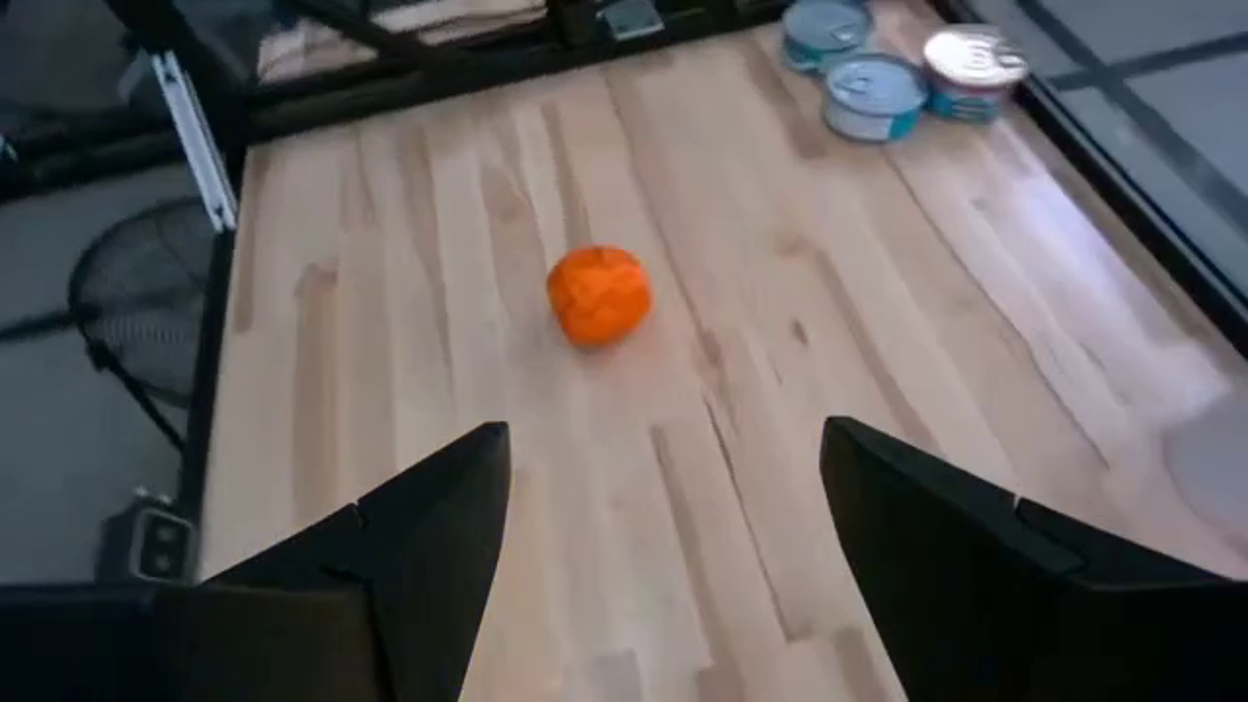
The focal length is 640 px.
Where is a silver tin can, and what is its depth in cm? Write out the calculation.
Position in the image: (812, 30)
Endpoints: (784, 37), (866, 37)
Apparent span = 866 - 784 = 82 px
Physical span ≈ 7.6 cm
Distance from the camera = focal length × physical span / apparent span = 640 × 7.6 / 82 = 59.3 cm
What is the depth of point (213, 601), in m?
0.038
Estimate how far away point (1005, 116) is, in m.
0.568
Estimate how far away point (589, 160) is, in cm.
58.9
